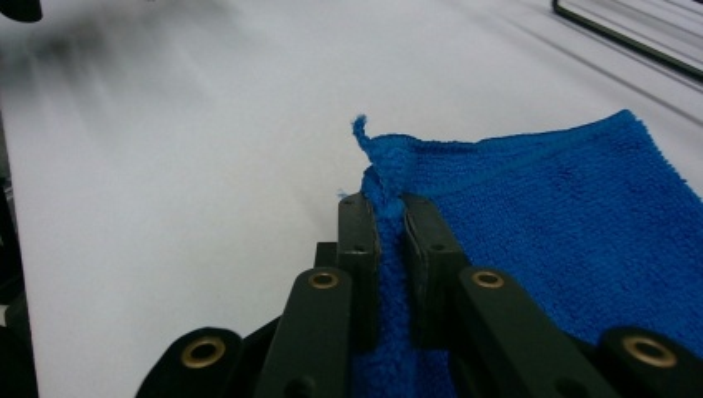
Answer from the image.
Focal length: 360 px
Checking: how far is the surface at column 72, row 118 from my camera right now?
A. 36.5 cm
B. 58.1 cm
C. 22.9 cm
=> C. 22.9 cm
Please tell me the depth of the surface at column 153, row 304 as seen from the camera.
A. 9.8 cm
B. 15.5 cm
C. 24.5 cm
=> B. 15.5 cm
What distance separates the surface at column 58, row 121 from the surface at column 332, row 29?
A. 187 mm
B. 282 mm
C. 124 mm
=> A. 187 mm
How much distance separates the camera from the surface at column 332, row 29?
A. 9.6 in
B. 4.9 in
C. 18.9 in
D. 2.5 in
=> A. 9.6 in
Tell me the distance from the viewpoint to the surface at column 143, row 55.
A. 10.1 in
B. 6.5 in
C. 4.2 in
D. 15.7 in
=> A. 10.1 in
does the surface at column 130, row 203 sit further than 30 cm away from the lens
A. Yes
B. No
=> B. No
